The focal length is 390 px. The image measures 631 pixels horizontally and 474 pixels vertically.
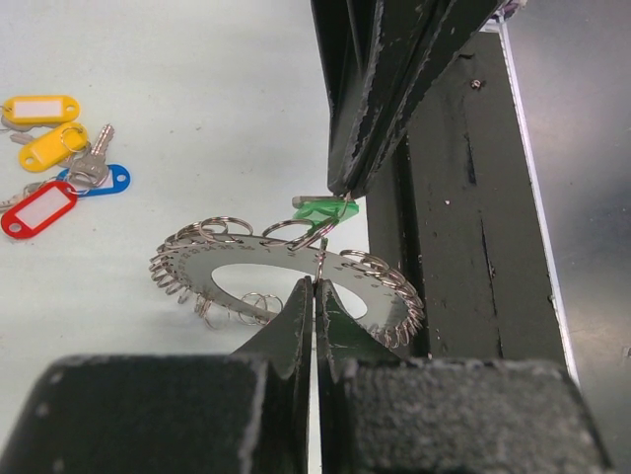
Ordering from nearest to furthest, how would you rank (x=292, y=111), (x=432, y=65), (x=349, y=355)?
(x=349, y=355) → (x=432, y=65) → (x=292, y=111)

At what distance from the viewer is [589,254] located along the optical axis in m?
0.347

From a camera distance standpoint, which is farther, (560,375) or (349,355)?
(349,355)

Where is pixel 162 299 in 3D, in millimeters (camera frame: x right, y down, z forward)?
(-108, 41, 264)

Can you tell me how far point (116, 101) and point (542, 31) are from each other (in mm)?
438

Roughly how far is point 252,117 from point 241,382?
1.020ft

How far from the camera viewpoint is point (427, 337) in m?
0.296

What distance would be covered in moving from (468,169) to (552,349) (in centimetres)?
16.6

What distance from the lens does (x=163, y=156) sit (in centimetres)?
29.3

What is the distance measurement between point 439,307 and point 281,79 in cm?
23.3

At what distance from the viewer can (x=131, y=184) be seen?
0.924 ft

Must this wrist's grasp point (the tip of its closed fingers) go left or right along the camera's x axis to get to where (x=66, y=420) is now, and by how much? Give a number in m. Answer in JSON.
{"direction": "left", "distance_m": 0.019}

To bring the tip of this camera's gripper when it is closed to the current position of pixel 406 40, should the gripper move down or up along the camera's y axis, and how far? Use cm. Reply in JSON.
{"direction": "up", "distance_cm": 6.9}

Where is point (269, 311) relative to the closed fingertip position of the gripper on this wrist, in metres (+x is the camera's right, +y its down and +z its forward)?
(-0.033, 0.033, 0.124)

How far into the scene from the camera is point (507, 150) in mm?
359

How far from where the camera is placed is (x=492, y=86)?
0.378 meters

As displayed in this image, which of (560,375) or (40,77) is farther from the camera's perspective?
(40,77)

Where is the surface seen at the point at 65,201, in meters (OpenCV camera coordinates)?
(-0.175, -0.026, 0.263)

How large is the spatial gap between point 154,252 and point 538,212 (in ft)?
1.074

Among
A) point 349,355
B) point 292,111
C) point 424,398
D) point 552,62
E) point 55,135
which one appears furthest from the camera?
point 552,62

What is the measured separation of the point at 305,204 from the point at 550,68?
0.400m

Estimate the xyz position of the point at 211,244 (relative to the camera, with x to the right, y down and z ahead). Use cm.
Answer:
(-4.8, 0.2, 17.1)

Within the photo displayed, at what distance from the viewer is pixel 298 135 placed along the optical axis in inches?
12.67

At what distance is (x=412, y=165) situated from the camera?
13.23 inches

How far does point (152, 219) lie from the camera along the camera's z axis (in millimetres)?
278

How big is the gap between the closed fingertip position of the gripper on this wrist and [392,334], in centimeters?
8.5

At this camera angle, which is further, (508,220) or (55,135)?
(508,220)
